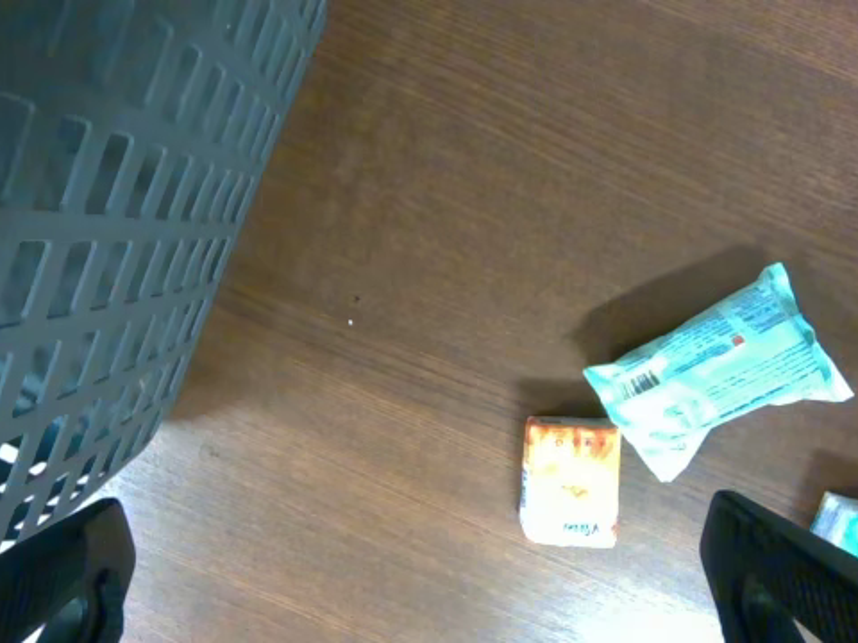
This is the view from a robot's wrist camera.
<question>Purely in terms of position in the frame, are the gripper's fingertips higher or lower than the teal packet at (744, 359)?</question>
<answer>Lower.</answer>
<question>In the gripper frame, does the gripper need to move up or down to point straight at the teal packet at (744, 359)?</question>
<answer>down</answer>
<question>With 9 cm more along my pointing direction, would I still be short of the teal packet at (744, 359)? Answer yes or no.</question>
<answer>Yes.</answer>
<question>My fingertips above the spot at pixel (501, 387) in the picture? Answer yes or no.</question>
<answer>No.</answer>
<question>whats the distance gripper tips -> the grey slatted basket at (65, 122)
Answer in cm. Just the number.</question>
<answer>14.2</answer>
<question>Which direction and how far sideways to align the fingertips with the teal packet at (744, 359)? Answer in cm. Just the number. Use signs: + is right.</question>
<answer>17.6</answer>
